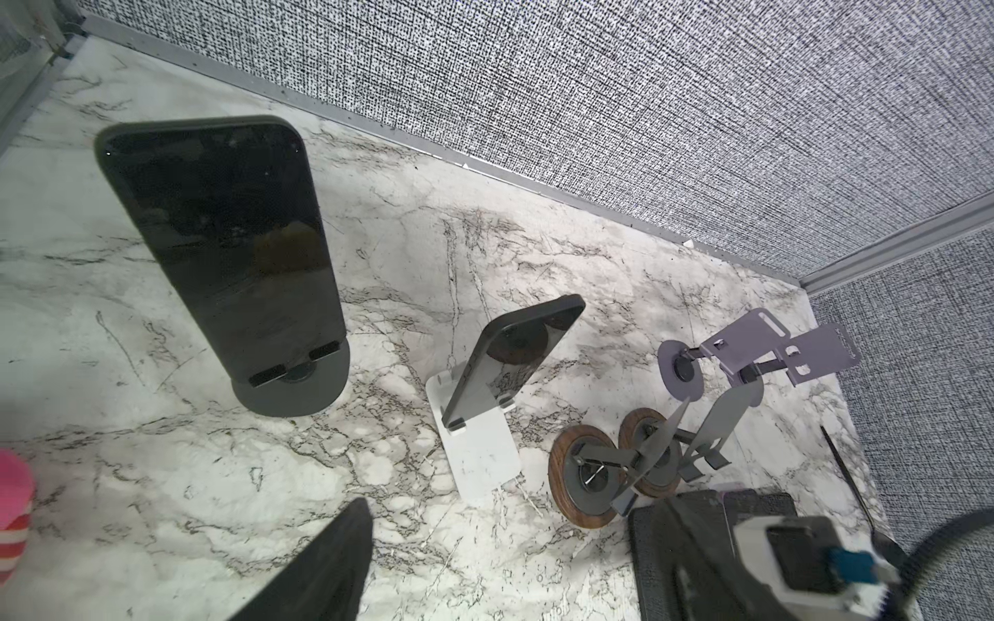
Determine if the black phone sits right or left of the white stand at 482,457 in the picture.
A: right B: left

B

To get to the white stand at 482,457 in this view, which way must the dark round phone stand at 290,387 slide, left or right?
A: right B: left

A

For the gripper to reach the black phone, is the correct image-space direction down or up?
A: down B: up

B

So to get the black phone to the white stand at 482,457, are we moving it closer to the camera or farther from the camera?
A: closer B: farther

B

Given the white stand at 482,457, is the black phone down or up from it in the picture?
A: up B: down

A

